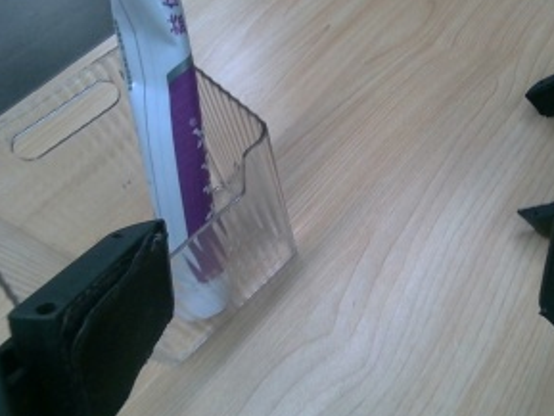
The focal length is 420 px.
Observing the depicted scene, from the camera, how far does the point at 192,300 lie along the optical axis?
0.202m

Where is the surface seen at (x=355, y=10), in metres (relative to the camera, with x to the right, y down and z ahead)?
(0.071, -0.177, 0.369)

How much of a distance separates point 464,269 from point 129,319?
7.88 inches

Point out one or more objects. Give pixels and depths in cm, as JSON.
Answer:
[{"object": "holder", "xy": [240, 221], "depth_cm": 18.6}, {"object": "tube", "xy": [175, 146], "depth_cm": 19.1}]

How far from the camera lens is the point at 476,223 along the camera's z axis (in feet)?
0.784

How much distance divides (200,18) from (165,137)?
26.6cm

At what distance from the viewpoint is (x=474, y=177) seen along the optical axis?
25.5 cm

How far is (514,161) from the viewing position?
25.5cm

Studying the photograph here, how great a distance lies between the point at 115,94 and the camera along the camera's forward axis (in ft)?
0.726

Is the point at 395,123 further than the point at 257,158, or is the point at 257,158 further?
the point at 395,123

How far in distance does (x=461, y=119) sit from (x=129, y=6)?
0.217 metres

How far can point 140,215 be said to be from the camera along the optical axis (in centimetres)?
26.4

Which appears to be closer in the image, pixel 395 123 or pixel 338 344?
pixel 338 344

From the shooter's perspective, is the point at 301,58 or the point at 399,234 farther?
the point at 301,58

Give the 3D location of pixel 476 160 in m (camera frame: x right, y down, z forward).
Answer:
(0.130, -0.031, 0.261)

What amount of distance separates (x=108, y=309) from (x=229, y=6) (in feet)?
1.315

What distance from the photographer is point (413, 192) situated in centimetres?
25.8

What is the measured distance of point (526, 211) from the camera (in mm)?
214
